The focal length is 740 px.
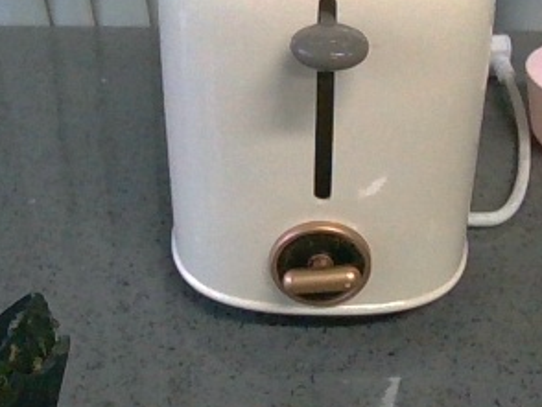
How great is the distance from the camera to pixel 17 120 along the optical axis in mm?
484

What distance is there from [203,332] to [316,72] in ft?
0.424

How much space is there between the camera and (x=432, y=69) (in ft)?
0.808

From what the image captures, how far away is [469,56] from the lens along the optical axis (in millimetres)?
251

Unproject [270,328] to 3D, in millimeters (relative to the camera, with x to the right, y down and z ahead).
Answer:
(0, 53, 316)

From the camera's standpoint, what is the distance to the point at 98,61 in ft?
1.851

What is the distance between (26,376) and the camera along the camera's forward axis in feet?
0.290

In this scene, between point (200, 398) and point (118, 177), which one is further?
point (118, 177)

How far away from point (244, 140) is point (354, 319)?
0.104m

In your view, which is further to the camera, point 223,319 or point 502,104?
point 502,104

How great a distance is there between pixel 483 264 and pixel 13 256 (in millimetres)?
226

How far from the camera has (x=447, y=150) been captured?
267mm

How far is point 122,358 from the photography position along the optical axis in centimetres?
30.4

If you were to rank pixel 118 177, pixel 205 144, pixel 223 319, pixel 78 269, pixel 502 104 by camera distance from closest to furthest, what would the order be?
pixel 205 144
pixel 223 319
pixel 78 269
pixel 118 177
pixel 502 104

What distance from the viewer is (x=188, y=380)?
29.4cm

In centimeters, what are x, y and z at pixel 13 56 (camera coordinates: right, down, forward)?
(-20.2, -11.6, 57.4)

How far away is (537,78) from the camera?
0.447 meters

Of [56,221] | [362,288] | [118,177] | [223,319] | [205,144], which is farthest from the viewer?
[118,177]

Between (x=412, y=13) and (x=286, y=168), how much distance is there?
0.070m

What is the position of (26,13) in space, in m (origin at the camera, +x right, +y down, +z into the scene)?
(-0.211, -0.164, 0.627)

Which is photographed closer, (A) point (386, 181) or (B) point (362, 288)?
(A) point (386, 181)

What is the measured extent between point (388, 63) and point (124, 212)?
196 millimetres

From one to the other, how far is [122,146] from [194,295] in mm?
151
